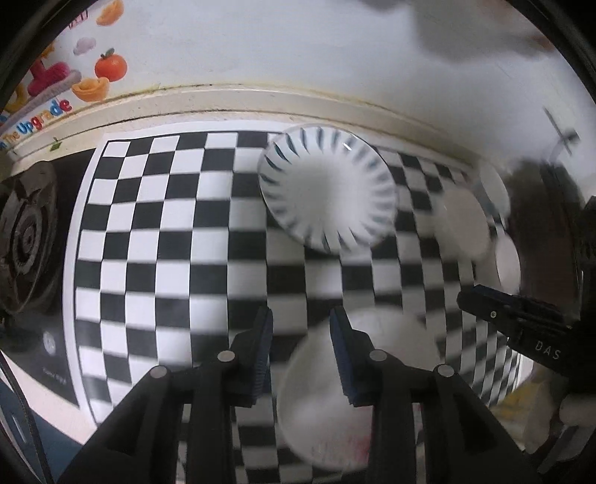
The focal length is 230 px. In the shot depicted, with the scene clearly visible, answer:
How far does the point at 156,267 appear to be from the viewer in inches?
8.94

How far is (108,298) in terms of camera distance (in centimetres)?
20.1

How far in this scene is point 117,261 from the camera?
0.214 m

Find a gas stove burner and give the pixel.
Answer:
[26, 235]

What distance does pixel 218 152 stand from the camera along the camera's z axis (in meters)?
0.273

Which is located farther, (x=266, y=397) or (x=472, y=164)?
(x=472, y=164)

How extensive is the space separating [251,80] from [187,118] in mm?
112

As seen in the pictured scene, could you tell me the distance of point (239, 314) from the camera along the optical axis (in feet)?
0.781

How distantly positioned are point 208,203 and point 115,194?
0.479ft

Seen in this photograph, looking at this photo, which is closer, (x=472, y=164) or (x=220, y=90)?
(x=220, y=90)

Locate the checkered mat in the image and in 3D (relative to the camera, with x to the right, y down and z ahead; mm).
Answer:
(149, 242), at (-181, -8, 230)

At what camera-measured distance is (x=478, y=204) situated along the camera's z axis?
29.0cm

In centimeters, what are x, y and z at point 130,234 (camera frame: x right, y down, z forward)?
(-21.0, -1.8, 22.5)

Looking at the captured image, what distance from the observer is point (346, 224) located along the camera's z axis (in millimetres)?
288

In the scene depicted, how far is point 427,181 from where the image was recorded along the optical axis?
34.1cm

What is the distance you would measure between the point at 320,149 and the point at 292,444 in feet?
1.317

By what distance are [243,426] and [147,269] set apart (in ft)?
0.723

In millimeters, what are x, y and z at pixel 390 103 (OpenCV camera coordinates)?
(143, -231, 286)
